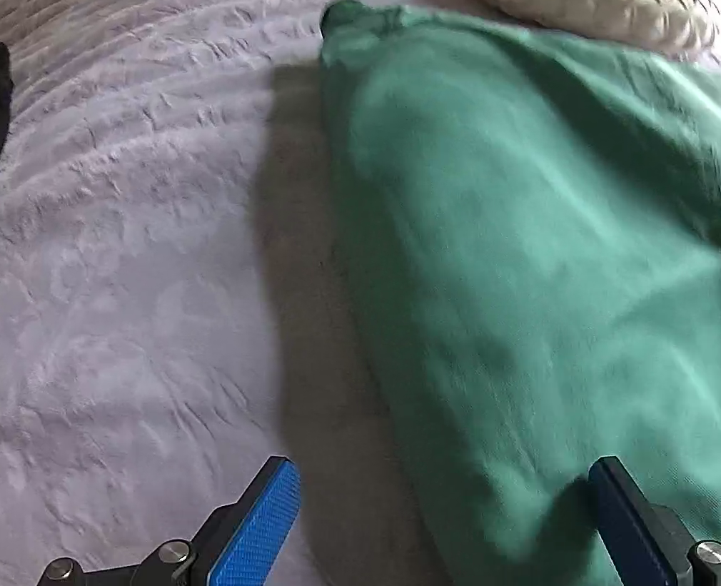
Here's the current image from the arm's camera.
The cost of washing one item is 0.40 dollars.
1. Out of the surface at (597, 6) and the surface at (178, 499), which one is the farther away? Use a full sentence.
Ranking the surface at (597, 6) and the surface at (178, 499) by depth, the farther comes out as the surface at (597, 6).
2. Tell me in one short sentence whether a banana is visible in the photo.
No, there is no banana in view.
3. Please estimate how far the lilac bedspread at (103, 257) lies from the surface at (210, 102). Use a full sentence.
The estimated distance from the surface at (210, 102) to the lilac bedspread at (103, 257) is 14.3 cm.
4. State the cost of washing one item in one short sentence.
Washing one item costs 0.40 dollars.
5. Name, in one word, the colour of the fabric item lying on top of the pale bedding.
Green
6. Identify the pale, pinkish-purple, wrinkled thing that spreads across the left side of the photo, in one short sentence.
It looks like a bedspread.
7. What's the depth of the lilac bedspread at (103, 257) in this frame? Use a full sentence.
The distance from the camera to the lilac bedspread at (103, 257) comes out to 24.5 cm.
